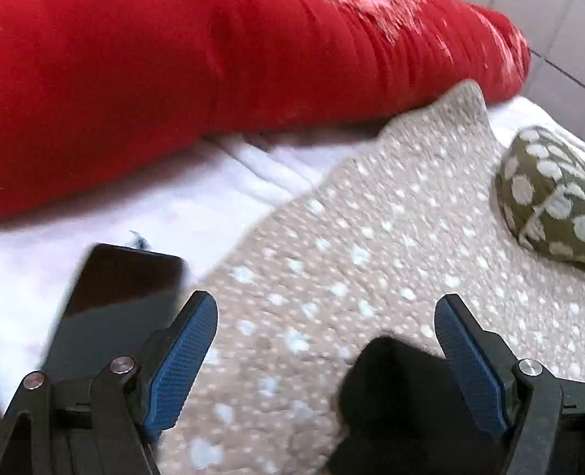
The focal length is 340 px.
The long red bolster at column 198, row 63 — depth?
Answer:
The long red bolster at column 198, row 63 sits about 22.0 centimeters away.
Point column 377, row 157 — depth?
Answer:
Point column 377, row 157 sits about 38.6 centimeters away.
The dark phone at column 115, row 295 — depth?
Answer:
The dark phone at column 115, row 295 sits about 19.4 centimeters away.
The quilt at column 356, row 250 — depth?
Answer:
The quilt at column 356, row 250 sits about 27.9 centimeters away.
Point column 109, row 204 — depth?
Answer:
Point column 109, row 204 sits about 25.6 centimeters away.
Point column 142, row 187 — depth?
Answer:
Point column 142, row 187 sits about 28.0 centimeters away.
